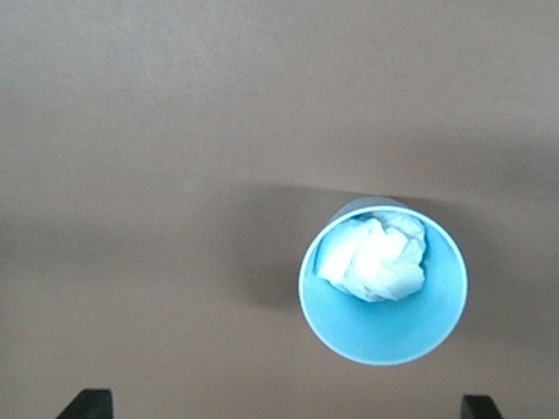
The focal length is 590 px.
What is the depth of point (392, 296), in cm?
31.8
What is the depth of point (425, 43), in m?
0.329
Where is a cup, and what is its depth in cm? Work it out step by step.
Pixel: (386, 332)
Edges: (332, 348), (433, 222)
Size in the image = sqrt((433 - 332)^2 + (348 - 222)^2) = 161 px
Physical size: about 8.2 cm
Depth = focal length * physical size / size in the image = 590 * 8.2 / 161 = 30.0 cm
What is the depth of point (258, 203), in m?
0.348
